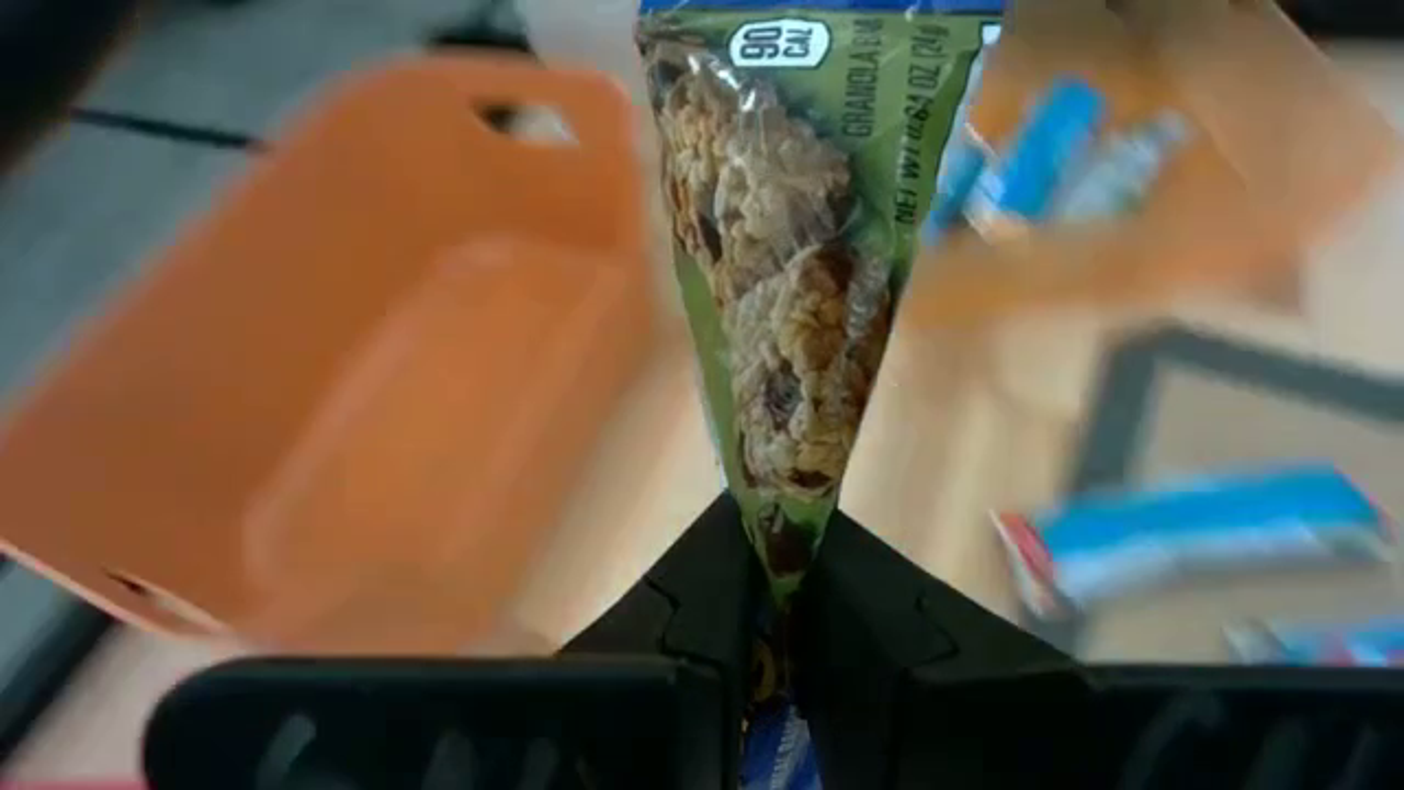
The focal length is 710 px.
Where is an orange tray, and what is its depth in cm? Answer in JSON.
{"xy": [295, 448], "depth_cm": 37.6}
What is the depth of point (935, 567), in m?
0.297
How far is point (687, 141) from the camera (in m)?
0.080
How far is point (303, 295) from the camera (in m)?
0.370
